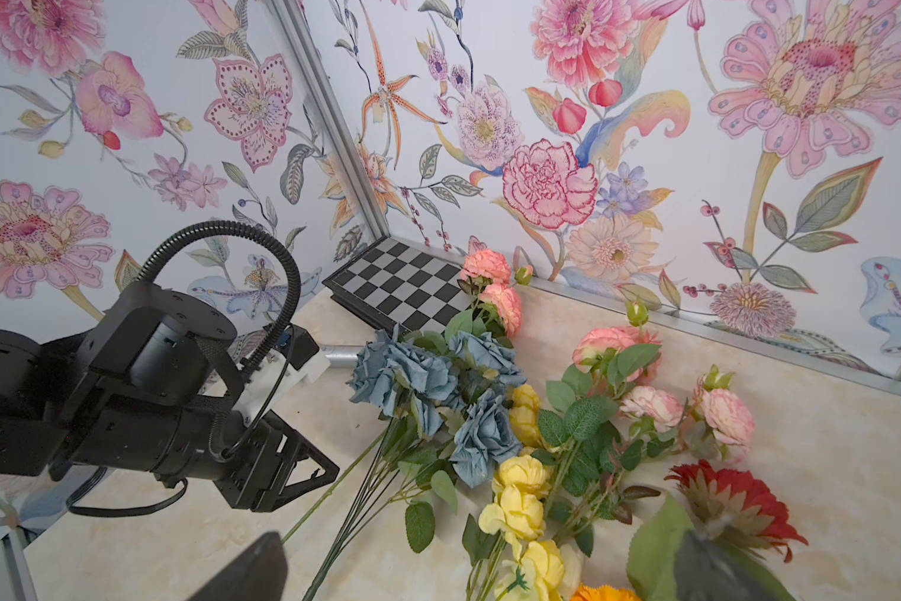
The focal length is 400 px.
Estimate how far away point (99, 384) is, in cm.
24.9
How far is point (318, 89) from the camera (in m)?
0.714
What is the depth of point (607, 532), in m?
0.405
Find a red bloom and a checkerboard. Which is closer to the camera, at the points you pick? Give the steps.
Red bloom: pixel (735, 505), depth ≈ 33.7 cm
Checkerboard: pixel (395, 285), depth ≈ 70.7 cm
Depths: 33.7 < 70.7
Closer: red bloom
